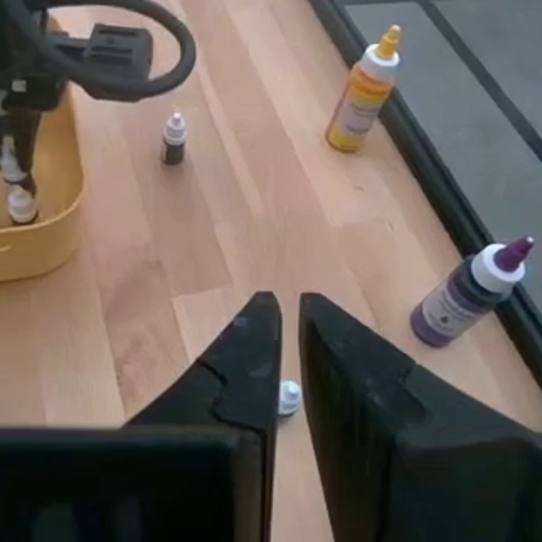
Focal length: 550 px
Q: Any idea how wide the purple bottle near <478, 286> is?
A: About 3.2 cm.
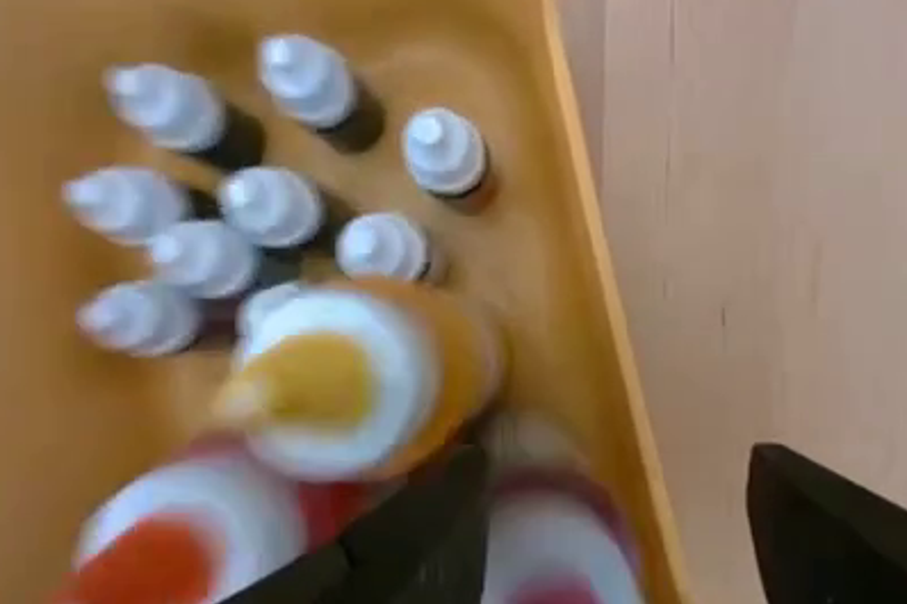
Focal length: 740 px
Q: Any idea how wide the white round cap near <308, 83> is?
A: About 2.2 cm.
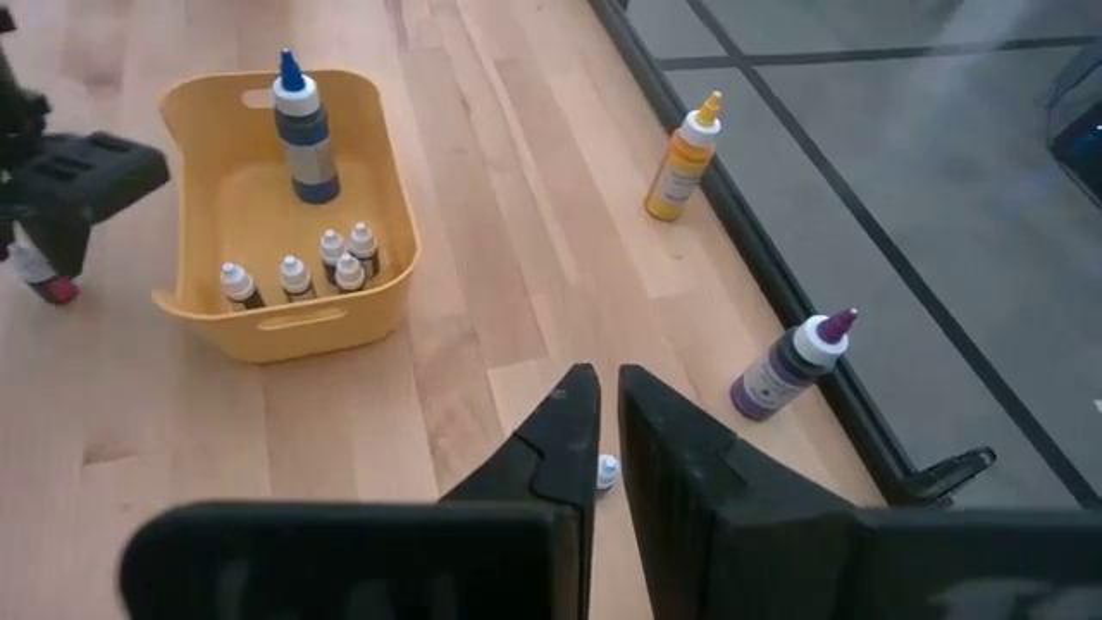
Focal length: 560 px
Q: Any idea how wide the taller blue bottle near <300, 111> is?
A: About 3.3 cm.
